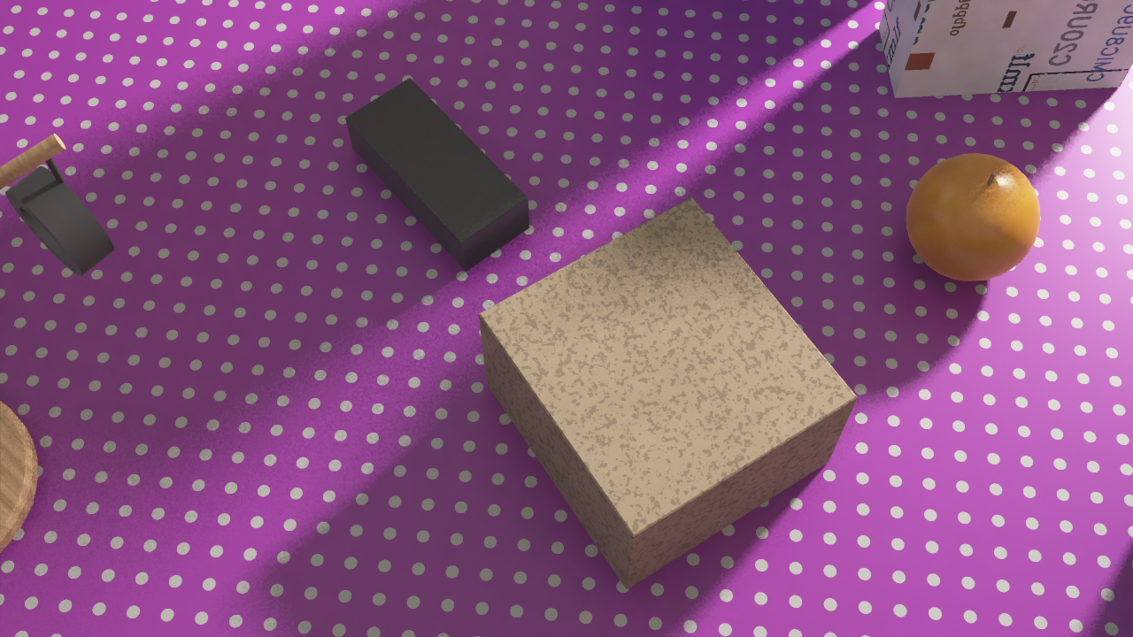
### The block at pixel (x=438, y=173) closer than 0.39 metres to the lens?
Nope

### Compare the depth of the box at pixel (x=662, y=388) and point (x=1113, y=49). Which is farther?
Farther: point (x=1113, y=49)

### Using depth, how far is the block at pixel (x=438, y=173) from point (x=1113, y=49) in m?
0.430 metres

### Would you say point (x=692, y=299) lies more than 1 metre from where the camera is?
Nope

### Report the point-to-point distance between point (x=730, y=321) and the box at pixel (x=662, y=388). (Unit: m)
I'd say 0.053 metres.

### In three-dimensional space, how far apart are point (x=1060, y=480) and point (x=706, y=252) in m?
0.237 metres or so.

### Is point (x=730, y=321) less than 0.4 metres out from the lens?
Nope

